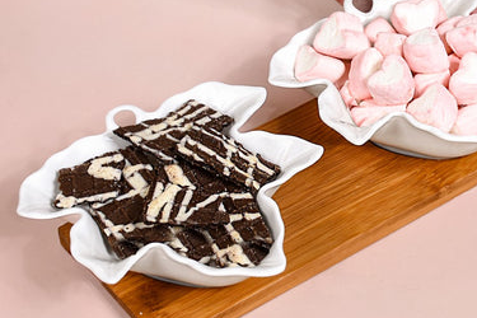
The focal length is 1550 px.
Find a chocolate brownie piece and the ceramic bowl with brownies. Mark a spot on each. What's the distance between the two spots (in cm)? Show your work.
Chocolate brownie piece: at (173, 127), depth ≈ 78.7 cm
Ceramic bowl with brownies: at (173, 191), depth ≈ 75.3 cm
Gap in the image plane ≈ 3.0 cm
Depth gap = 78.7 - 75.3 = 3.4 cm
Straight-line distance = √(gap in the image plane² + depth gap²) = √(3.0² + 3.4²) = 4.5 cm
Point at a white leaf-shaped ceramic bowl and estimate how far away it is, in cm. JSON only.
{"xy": [159, 252], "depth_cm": 73.2}
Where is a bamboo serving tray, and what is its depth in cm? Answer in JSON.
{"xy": [415, 183], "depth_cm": 82.8}
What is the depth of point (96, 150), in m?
0.793
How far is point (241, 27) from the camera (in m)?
0.949
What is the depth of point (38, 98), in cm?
90.3
